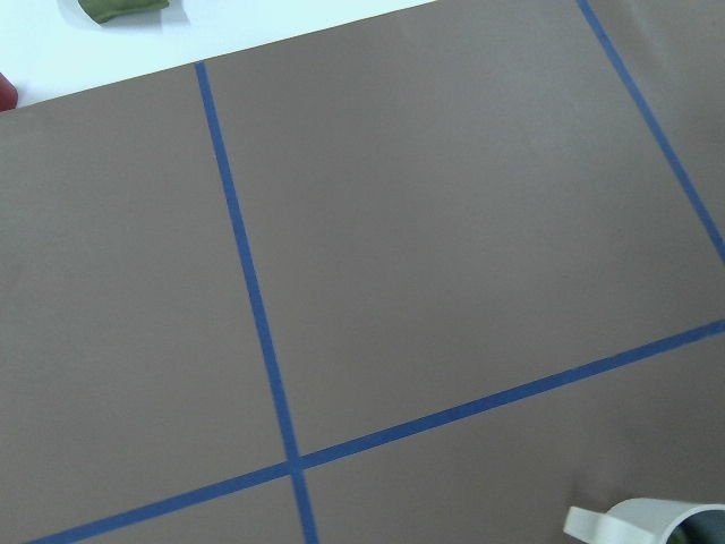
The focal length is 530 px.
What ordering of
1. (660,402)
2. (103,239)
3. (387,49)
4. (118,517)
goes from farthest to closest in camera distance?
(387,49) > (103,239) > (660,402) > (118,517)

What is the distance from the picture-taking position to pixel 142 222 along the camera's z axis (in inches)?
18.60

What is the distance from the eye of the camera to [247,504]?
0.396 m

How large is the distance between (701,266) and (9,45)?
32.38 inches

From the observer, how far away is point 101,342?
43.6cm

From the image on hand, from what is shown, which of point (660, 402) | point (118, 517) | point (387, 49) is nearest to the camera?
point (118, 517)

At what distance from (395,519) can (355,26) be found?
466 millimetres

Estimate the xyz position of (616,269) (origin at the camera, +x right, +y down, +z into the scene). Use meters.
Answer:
(0.219, -0.005, 0.455)

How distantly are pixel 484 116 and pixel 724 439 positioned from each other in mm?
341

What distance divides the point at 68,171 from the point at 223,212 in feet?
0.507

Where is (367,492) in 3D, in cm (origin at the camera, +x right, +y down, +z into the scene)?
(0.3, 16.4, 39.8)

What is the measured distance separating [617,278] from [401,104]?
0.255 meters

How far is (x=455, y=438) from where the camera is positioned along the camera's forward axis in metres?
0.411

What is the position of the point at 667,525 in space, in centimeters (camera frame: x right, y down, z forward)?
(17.8, 14.6, 30.6)

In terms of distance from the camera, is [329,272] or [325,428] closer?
[325,428]

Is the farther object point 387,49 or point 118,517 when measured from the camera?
point 387,49

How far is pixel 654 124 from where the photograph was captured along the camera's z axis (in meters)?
0.503

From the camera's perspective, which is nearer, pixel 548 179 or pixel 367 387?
pixel 367 387

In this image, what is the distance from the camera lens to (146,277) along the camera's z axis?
455 millimetres

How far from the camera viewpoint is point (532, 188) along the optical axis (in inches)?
18.94

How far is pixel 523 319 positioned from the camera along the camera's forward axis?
1.448 feet

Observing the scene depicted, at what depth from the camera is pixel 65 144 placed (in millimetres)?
500

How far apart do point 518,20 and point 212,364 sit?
0.454 m
